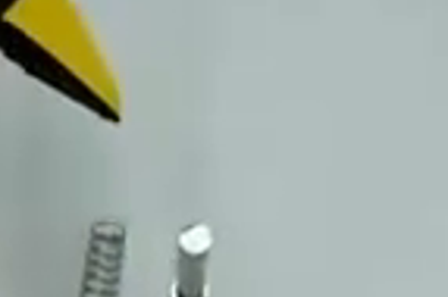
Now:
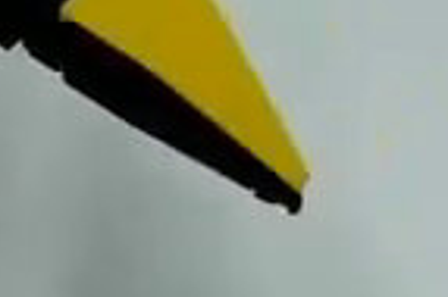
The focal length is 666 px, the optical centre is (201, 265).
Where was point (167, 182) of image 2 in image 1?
[60, 136]
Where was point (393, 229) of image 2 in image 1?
[204, 171]
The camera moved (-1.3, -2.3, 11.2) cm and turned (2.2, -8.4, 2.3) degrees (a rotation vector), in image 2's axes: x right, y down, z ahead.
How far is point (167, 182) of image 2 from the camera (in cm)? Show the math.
Same point in image 1: (60, 136)
Lens distortion: too large to triangulate
Estimated depth ~ 21.2 cm
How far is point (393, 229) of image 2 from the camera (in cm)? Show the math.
Same point in image 1: (204, 171)
Lens distortion: too large to triangulate
Estimated depth ~ 19.8 cm
